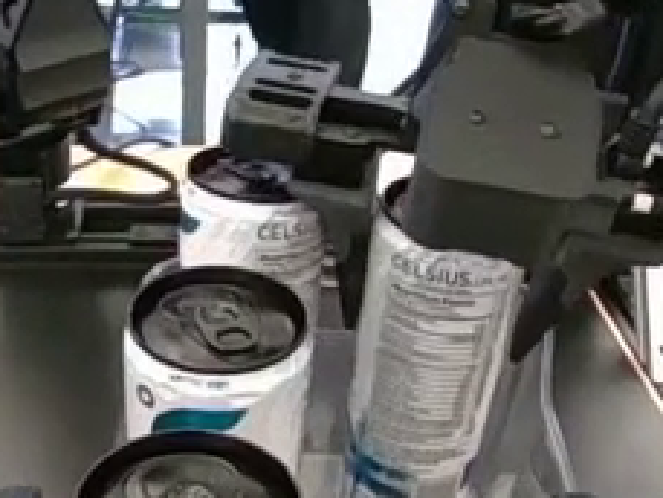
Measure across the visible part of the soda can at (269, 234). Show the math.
Physical span ≈ 5.5 cm
Edges: (184, 192), (322, 260)
Span in pixels = sqrt((322 - 184)^2 + (260 - 192)^2) = 154 px
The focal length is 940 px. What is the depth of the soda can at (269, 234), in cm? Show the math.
Distance = focal length * physical span / span in pixels = 940 * 5.5 / 154 = 33.6 cm
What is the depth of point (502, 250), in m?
0.255
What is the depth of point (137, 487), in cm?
22.8
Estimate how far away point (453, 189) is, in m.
0.246
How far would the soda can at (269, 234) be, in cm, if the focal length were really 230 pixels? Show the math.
Distance = focal length * physical span / span in pixels = 230 * 5.5 / 154 = 8.2 cm
